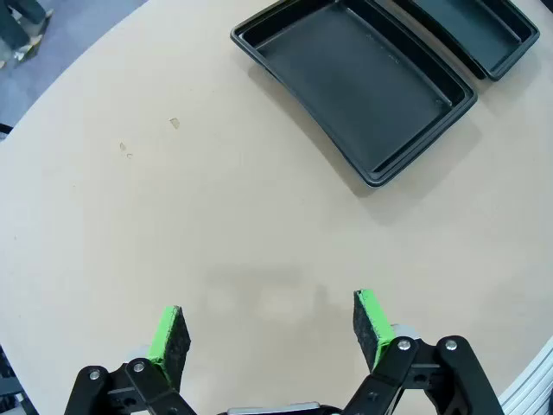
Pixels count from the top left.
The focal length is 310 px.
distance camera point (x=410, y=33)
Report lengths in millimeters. About 234 millimeters
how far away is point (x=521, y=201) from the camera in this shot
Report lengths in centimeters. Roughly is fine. About 23 centimeters
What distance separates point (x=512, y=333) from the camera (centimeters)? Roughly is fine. About 21 centimeters
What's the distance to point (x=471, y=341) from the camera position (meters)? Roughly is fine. About 0.22 meters
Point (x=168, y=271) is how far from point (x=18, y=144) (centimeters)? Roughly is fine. About 27 centimeters
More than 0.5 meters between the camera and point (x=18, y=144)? No
